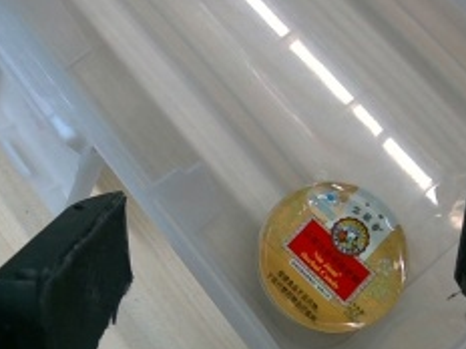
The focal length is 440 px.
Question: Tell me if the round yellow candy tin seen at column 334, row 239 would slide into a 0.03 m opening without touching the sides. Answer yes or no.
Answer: No

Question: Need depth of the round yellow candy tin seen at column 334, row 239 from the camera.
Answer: Approximately 201 mm

